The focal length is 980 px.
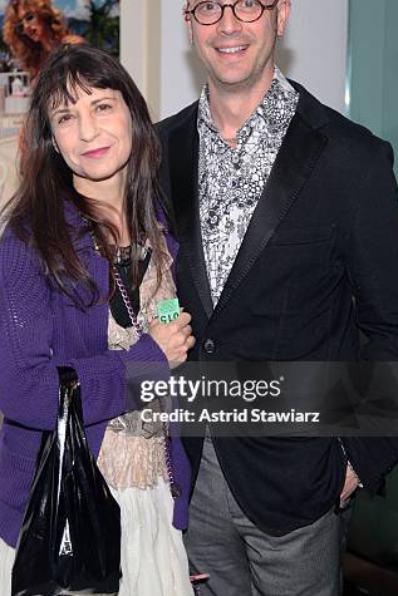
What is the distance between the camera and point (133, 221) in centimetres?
205

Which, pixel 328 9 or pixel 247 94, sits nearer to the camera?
pixel 247 94

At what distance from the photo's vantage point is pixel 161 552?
2.01m

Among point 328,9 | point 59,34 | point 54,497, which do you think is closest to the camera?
point 54,497

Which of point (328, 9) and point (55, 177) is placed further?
point (328, 9)

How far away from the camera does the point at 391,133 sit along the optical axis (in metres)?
3.43

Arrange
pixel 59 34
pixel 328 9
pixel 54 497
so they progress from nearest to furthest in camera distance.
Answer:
pixel 54 497, pixel 59 34, pixel 328 9

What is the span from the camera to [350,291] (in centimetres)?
217

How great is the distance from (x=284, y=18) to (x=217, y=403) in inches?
34.3

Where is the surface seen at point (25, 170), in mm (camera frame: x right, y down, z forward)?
(-358, -264, 2008)

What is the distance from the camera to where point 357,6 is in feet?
11.4

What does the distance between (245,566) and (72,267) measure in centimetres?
85

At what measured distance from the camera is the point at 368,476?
7.00 feet

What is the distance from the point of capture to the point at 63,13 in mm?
2882

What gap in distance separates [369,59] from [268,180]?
1575 mm

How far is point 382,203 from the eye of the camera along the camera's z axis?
80.2 inches

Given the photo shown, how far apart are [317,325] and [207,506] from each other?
470mm

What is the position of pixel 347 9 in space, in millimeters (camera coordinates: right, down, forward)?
(532, -1036, 3491)

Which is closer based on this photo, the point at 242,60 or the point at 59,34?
the point at 242,60

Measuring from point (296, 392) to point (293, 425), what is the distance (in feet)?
0.24

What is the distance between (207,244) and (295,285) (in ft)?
0.70

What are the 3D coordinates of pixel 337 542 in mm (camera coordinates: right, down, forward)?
(308, 545, 2200)

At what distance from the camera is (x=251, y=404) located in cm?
215
